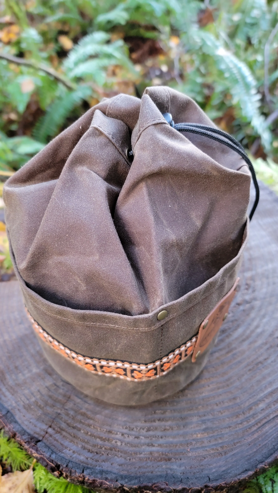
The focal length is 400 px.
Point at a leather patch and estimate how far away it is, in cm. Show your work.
Position in the image: (213, 323)
Opposite edges: (192, 362), (239, 277)
Size in pixels = sqrt((239 - 192)^2 + (362 - 277)^2) = 97 px
True size: about 7.6 cm
Distance from the camera = focal length * true size / size in pixels = 400 * 7.6 / 97 = 31.3 cm
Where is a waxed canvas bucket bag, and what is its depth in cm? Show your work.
Position in the image: (132, 244)
Opposite edges: (109, 400), (151, 89)
Size in pixels = sqrt((151 - 109)^2 + (400 - 89)^2) = 314 px
True size: about 21.9 cm
Distance from the camera = focal length * true size / size in pixels = 400 * 21.9 / 314 = 27.9 cm
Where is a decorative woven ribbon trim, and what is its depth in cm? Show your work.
Position in the image: (155, 366)
Opposite edges: (62, 354), (216, 334)
Size in pixels = sqrt((216 - 62)^2 + (354 - 334)^2) = 155 px
True size: about 11.5 cm
Distance from the camera = focal length * true size / size in pixels = 400 * 11.5 / 155 = 29.7 cm
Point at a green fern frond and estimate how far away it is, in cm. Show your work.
Position in the image: (239, 85)
Opposite edges: (206, 31), (269, 148)
Size in pixels = sqrt((269 - 206)^2 + (148 - 31)^2) = 133 px
True size: about 20.8 cm
Distance from the camera = focal length * true size / size in pixels = 400 * 20.8 / 133 = 62.6 cm
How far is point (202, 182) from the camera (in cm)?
28.3
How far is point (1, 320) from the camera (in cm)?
39.0
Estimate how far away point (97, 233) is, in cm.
25.8
